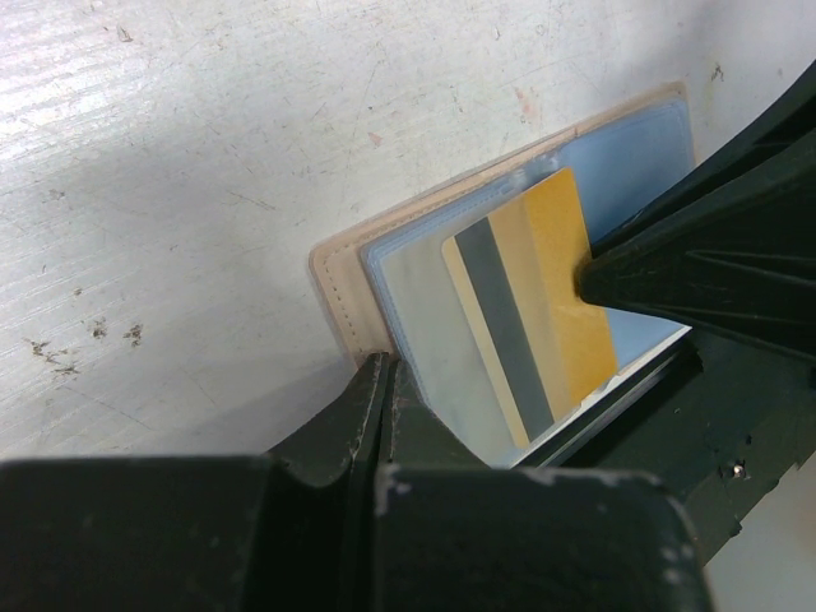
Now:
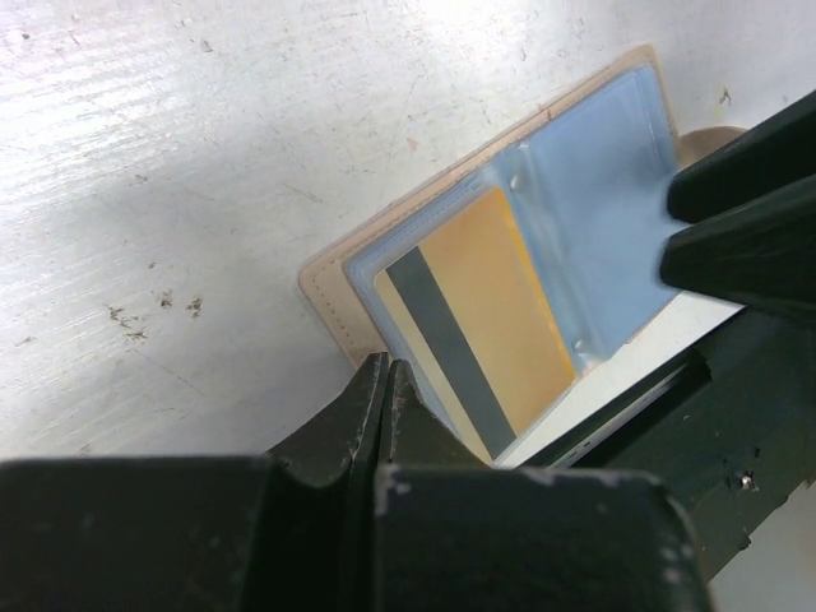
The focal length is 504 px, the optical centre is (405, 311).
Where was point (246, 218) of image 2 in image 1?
[187, 232]
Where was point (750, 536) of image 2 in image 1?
[741, 522]
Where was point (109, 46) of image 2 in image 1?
[0, 37]
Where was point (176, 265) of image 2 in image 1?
[108, 290]
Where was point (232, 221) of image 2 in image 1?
[171, 236]
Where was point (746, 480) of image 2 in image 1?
[738, 468]
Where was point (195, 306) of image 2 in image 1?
[134, 334]
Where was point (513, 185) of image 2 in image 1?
moved
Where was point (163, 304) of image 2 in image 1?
[96, 334]
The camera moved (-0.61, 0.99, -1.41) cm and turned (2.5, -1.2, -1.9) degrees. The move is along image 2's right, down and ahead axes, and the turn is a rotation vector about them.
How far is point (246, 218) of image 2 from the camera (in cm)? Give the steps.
Same point in image 1: (187, 232)
Lens distortion: small
Without the rotation = (187, 232) rotated by (-2.5, 1.2, 1.9) degrees = (203, 248)
Parallax in x = 203 - 246 = -43 px
Pixels from centre = 203 - 405 = -202 px
Depth = (focal length × move right - pixels from centre × move ahead) / parallax = (504 × (-0.61) - (-202) × (-1.41)) / (-43) = (-307.44 - 284.82) / (-43) = -592.26 / (-43) = 13.8 cm
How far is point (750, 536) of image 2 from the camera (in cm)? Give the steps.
Same point in image 1: (741, 522)
Lens distortion: small
Without the rotation = (741, 522) rotated by (-2.5, 1.2, 1.9) degrees = (756, 563)
Parallax in y = 563 - 536 = 27 px
Pixels from centre = 563 - 311 = 252 px
Depth = (focal length × move down - pixels from centre × move ahead) / parallax = (504 × 0.99 - 252 × (-1.41)) / 27 = (498.96 - (-355.32)) / 27 = 854.28 / 27 = 31.6 cm
